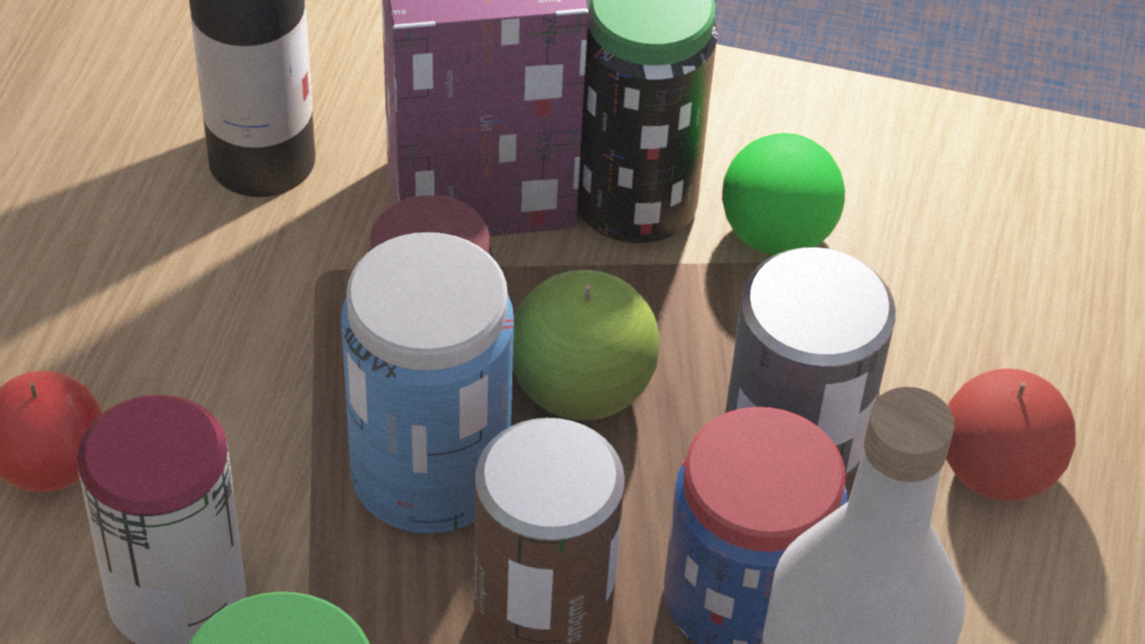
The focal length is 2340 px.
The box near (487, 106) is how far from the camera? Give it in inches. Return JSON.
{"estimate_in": 47.4}
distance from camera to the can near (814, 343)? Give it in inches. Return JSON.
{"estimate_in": 43.3}
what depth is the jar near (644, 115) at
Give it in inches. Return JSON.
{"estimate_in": 47.3}
